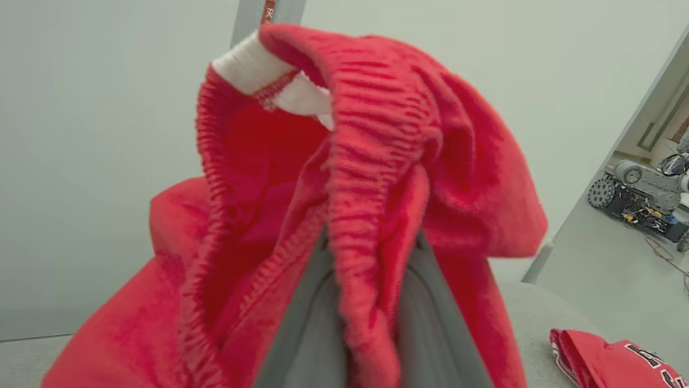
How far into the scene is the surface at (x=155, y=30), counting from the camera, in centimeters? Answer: It's roughly 45.4 centimeters from the lens.
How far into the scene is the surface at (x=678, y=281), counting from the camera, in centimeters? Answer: It's roughly 200.7 centimeters from the lens.
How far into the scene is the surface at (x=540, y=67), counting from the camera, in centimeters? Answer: It's roughly 73.9 centimeters from the lens.
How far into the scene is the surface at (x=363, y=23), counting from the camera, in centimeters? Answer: It's roughly 55.0 centimeters from the lens.
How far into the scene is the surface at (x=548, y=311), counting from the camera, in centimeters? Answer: It's roughly 60.6 centimeters from the lens.
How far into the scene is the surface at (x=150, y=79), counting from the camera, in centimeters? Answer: It's roughly 48.3 centimeters from the lens.
